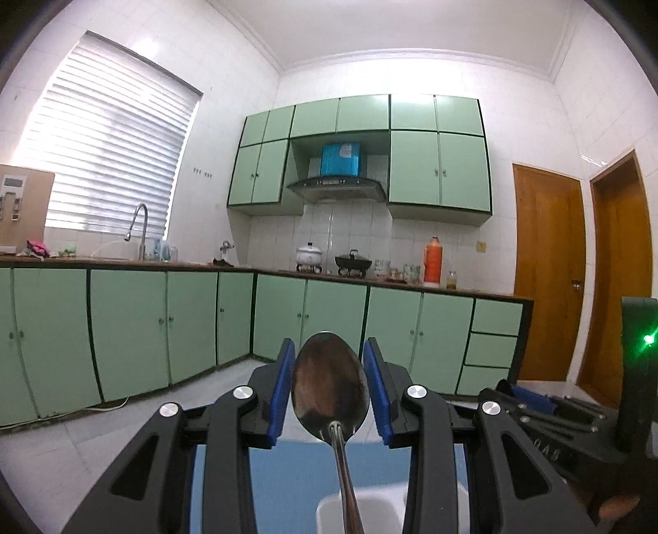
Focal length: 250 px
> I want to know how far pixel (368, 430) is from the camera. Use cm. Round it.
115 cm.
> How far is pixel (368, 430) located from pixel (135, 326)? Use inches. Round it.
52 in.
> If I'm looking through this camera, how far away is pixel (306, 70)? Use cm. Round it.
241 cm.
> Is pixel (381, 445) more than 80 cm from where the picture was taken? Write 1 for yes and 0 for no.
0
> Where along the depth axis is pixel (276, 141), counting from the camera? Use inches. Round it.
80 in.
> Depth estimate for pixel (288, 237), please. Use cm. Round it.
246 cm.
